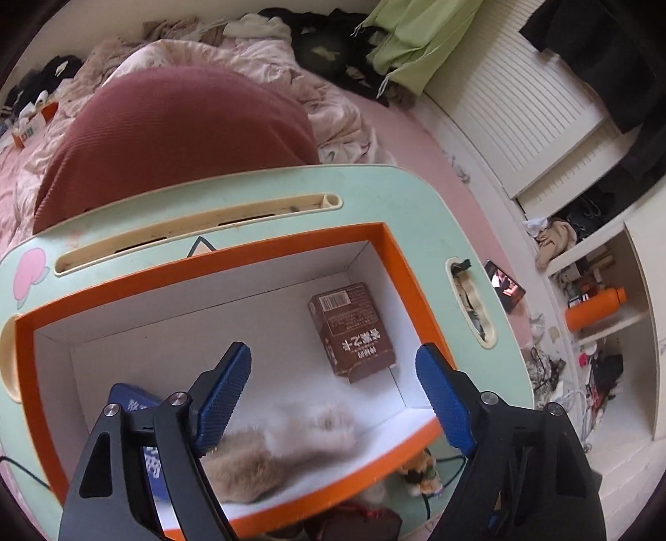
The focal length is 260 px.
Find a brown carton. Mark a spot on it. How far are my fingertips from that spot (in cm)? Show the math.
Where the fingertips would meet: at (330, 344), depth ≈ 13.1 cm
Brown carton: at (352, 331), depth ≈ 16.7 cm
Ahead = object depth - fingertip depth = 16.7 - 13.1 = 3.6 cm
Right of the fingertips ≈ 1.5 cm
Down from the fingertips ≈ 0.1 cm
Total distance = sqrt(ahead^2 + right^2 + down^2) = sqrt(3.6^2 + 1.5^2 + 0.1^2) = 3.9 cm
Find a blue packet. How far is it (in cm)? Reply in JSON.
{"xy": [133, 402], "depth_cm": 10.3}
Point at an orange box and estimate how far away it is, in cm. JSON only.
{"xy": [396, 266], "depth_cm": 14.9}
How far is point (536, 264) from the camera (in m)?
0.551
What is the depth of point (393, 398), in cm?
17.1
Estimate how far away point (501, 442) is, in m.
0.047
